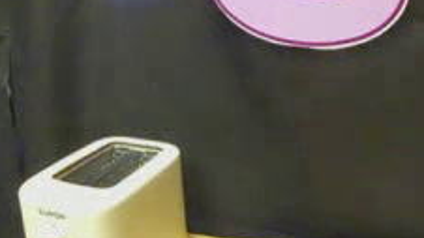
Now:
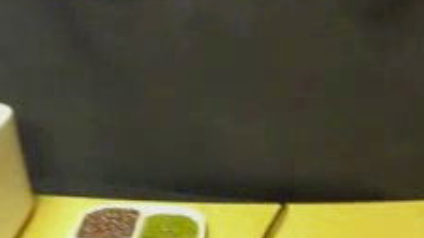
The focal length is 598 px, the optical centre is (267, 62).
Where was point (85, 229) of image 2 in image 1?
out of view
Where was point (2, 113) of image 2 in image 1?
[170, 153]
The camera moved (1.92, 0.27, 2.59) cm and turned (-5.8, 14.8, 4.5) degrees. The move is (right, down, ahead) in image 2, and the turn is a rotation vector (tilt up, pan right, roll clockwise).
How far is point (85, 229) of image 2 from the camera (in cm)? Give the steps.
In image 1: out of view, so can't triangulate
Depth ~ 65.4 cm
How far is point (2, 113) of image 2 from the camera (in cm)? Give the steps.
In image 1: (170, 153)
Lens distortion: too large to triangulate
Depth ~ 65.6 cm
